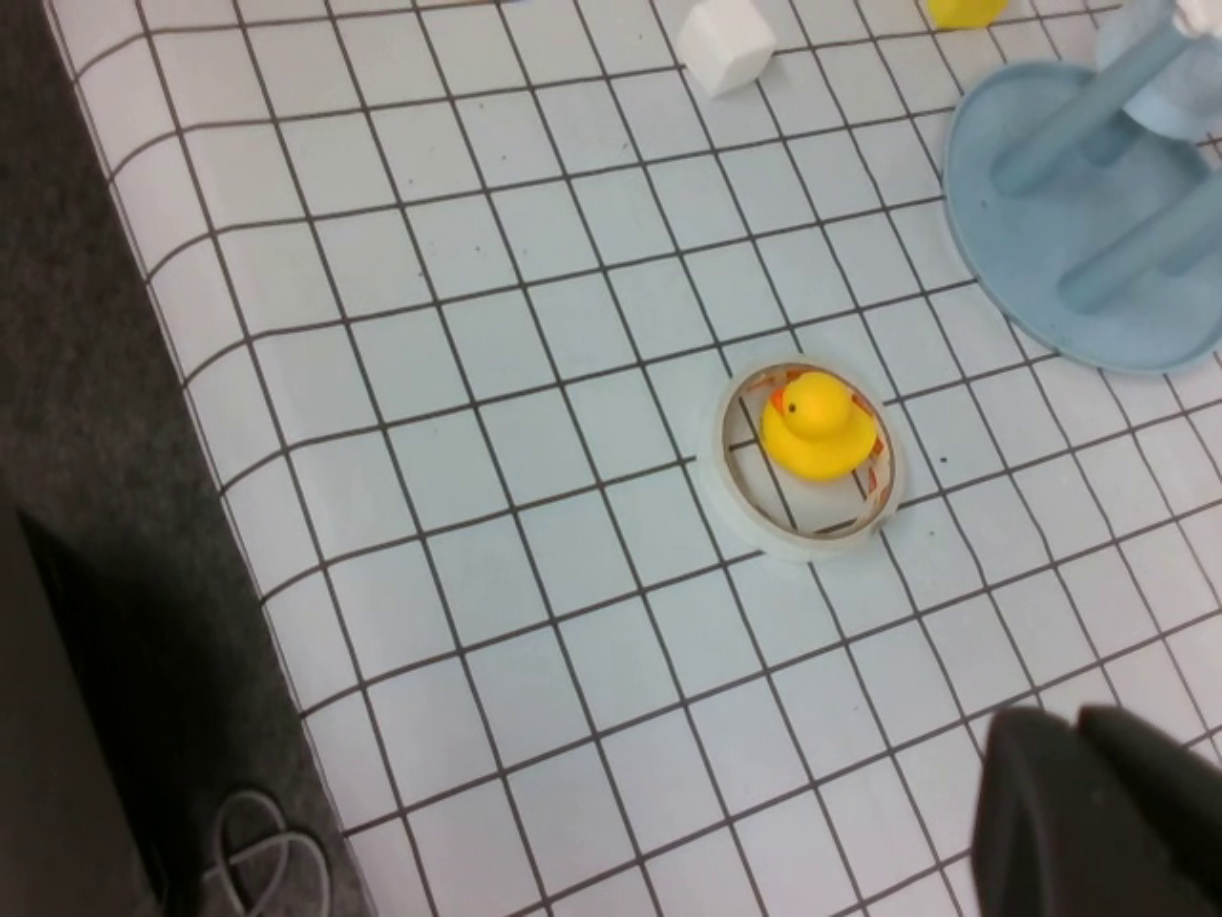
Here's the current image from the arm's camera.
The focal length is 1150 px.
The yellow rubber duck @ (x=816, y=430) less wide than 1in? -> no
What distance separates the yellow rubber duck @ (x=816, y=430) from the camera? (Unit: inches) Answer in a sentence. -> Seen from the camera, the yellow rubber duck @ (x=816, y=430) lies at a depth of 18.8in.
